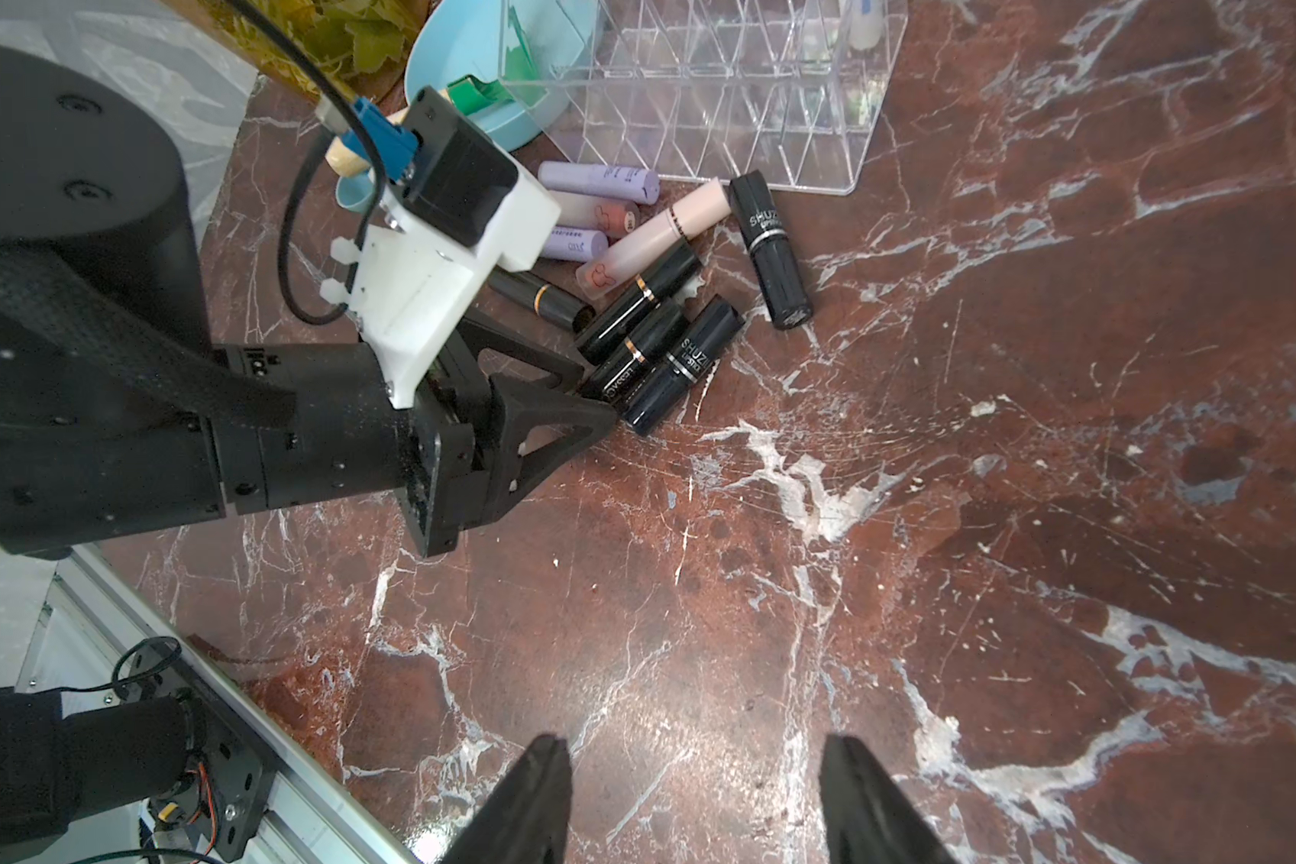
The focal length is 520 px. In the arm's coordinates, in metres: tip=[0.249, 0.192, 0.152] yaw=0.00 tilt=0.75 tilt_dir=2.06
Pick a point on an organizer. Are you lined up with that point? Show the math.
Organizer: pixel (702, 90)
Where the gripper would land if lowered straight down: (829, 645)
Error right in the image ≈ -0.059 m
Error up in the image ≈ 0.282 m
Image right, in the arm's axes = (cos(yaw), sin(yaw)) = (cos(0.00), sin(0.00)) = (1.000, 0.000)
Image up, in the arm's axes = (-sin(yaw), cos(yaw)) = (0.000, 1.000)
Move = error right * image right + error up * image up = -0.059 * (1.000, 0.000) + 0.282 * (0.000, 1.000) = (-0.059, 0.282) m
Target = tip + move = (0.249, 0.192) + (-0.059, 0.282) = (0.190, 0.474) m
Length of the move = sqrt((-0.059)^2 + 0.282^2) = 0.288 m
Lined up (within 0.02 m)? 0.288 >= 0.02, so no
